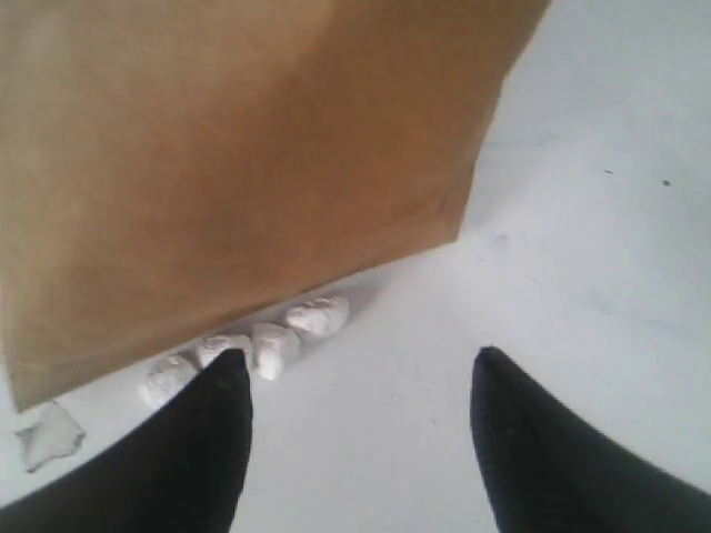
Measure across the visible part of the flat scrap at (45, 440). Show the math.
Real size ≈ 1.8 cm
Endpoints: (31, 424), (61, 458)
Size in pixels = √((61 - 31)² + (458 - 424)²) = 45 px
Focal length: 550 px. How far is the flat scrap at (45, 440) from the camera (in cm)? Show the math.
Depth = focal length · real size / size in pixels = 550 · 1.8 / 45 = 22.0 cm
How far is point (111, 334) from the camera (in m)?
0.175
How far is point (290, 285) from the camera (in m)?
0.219
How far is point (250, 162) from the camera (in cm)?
14.9
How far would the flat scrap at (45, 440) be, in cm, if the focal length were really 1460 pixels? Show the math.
Depth = focal length · real size / size in pixels = 1460 · 1.8 / 45 = 58.4 cm
